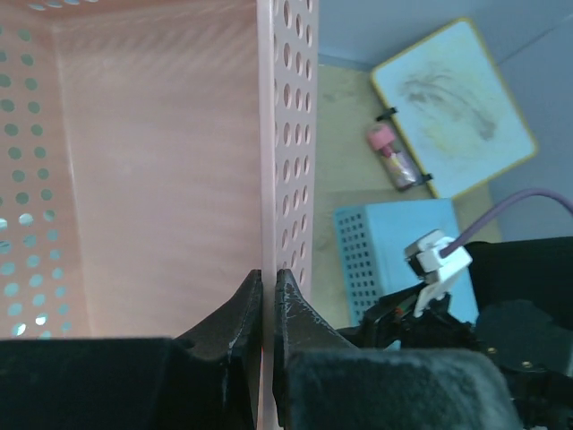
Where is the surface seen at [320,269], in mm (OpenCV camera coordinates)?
(49, 83, 565)

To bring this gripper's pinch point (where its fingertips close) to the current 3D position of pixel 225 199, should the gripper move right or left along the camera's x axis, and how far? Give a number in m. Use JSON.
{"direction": "left", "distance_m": 0.030}

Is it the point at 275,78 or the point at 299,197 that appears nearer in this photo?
the point at 275,78

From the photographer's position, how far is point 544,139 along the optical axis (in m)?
0.736

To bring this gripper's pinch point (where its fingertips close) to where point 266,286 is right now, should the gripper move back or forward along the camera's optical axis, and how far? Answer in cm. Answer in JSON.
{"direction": "back", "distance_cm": 2.4}

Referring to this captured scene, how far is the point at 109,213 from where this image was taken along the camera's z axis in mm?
236

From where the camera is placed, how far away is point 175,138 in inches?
8.17

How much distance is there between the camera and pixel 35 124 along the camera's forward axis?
223 millimetres

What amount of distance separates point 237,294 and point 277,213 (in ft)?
0.109

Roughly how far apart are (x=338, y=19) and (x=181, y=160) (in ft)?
1.702

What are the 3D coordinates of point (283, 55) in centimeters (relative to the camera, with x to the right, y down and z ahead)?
(-0.3, -5.7, 12.2)

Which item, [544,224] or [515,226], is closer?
[544,224]

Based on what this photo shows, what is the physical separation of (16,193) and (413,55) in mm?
676

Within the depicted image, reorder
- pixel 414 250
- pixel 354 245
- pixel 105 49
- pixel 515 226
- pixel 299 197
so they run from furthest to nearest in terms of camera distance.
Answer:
1. pixel 515 226
2. pixel 354 245
3. pixel 414 250
4. pixel 105 49
5. pixel 299 197

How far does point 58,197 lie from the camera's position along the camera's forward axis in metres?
0.238

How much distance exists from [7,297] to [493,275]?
700 millimetres

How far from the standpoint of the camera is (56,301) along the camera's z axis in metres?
0.242

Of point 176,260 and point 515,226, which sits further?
point 515,226

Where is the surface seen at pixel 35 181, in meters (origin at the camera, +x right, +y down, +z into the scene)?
(-0.168, -0.024, 0.226)

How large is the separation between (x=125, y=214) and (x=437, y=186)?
0.605 meters

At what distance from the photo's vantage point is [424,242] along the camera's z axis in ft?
1.078

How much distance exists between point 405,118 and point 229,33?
0.561m

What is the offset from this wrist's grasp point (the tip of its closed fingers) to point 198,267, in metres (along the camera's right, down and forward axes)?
(-0.050, 0.006, 0.069)

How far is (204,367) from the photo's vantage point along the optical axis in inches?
1.65

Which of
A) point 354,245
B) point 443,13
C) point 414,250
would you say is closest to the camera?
point 414,250

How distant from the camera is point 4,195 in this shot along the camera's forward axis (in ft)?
0.702

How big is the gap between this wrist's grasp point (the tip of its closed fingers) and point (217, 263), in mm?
74
